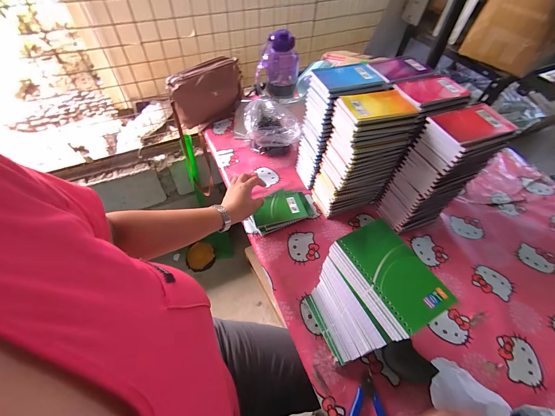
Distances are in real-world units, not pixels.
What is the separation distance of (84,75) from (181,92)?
0.911ft

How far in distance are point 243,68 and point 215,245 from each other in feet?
2.763

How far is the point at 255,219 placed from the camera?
66.8cm

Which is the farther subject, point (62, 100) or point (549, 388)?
point (62, 100)

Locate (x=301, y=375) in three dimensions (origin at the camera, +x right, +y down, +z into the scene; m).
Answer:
(0.046, 0.324, 0.503)

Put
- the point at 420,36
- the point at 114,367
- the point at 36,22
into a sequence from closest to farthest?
the point at 114,367 < the point at 36,22 < the point at 420,36

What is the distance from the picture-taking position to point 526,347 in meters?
0.500

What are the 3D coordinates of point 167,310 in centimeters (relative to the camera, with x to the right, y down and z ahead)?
(-10.5, 9.8, 25.0)

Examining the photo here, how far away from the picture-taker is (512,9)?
2.507 feet

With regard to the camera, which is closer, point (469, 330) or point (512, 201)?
point (469, 330)

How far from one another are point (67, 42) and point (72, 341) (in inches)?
34.30

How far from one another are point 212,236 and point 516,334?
117.9 centimetres

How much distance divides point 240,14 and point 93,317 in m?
0.942

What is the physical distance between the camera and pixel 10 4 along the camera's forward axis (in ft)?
2.015

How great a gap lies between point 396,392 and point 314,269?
0.841 ft

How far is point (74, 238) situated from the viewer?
0.213 m

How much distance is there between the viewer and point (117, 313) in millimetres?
209

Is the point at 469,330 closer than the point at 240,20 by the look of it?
Yes

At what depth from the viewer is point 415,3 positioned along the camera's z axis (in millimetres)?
990

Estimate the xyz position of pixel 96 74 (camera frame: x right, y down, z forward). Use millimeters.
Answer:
(-546, -401, 784)

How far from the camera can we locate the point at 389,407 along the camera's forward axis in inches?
17.36

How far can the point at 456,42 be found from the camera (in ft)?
3.130

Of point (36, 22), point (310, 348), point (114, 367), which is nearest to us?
point (114, 367)
